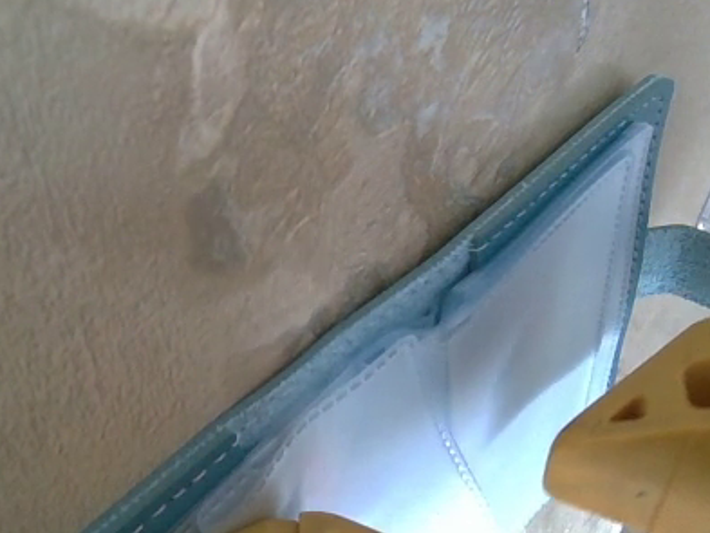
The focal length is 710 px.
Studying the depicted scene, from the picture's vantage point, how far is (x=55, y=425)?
0.208 ft

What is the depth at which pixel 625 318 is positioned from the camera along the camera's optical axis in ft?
0.59

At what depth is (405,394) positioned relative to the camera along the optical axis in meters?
0.11

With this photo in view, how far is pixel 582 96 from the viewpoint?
0.12 metres

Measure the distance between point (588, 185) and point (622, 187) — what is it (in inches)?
0.65

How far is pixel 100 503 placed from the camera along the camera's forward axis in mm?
72

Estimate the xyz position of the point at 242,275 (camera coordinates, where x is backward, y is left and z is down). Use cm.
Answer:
(-7.5, 1.2, 0.1)

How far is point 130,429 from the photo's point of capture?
0.234ft

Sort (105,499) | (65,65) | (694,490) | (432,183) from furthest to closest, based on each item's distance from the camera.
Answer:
1. (694,490)
2. (432,183)
3. (105,499)
4. (65,65)

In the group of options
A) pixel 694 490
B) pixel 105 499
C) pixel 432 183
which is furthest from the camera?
pixel 694 490

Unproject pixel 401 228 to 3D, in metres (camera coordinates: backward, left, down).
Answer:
(-0.095, -0.006, -0.005)

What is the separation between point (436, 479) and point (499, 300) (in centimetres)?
3.9

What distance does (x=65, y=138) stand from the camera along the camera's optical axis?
5.4cm

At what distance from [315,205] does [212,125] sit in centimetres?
1.9

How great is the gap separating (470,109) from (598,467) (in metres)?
0.07

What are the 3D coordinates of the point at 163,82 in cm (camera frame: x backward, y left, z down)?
(-5.8, 1.6, -1.5)

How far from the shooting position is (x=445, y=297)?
109 millimetres

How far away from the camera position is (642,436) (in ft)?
0.38

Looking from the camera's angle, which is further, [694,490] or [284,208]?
[694,490]

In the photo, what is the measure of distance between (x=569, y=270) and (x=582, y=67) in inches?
1.59

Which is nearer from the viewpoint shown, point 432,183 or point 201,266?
point 201,266

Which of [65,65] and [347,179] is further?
[347,179]

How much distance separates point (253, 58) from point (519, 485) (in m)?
0.15
